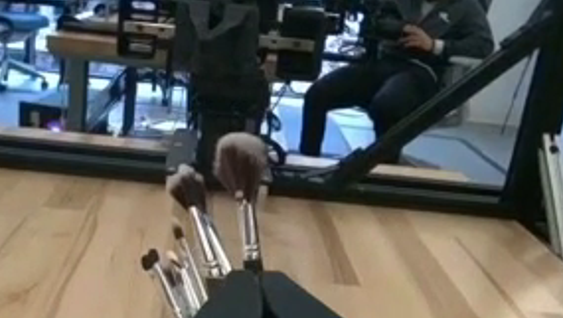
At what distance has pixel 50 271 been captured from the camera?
50.7 centimetres

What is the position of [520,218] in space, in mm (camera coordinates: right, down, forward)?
(278, 71, 792)

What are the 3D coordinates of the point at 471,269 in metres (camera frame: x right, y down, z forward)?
(0.181, 0.108, 0.642)

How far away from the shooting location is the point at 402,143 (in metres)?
0.760

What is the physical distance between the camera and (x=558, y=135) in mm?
774

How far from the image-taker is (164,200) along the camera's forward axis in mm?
704

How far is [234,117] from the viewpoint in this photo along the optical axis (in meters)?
0.709

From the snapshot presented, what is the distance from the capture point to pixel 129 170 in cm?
74.9

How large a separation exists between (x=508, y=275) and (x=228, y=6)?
36.8 cm

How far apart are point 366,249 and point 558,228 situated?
8.76 inches

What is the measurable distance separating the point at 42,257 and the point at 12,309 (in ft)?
0.295

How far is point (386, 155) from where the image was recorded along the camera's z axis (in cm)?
76.4

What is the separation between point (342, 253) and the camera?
0.634 m

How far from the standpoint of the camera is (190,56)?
52.7 centimetres

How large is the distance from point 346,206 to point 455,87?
18.0 cm

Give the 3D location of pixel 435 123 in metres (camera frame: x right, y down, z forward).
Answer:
(0.171, -0.039, 0.757)
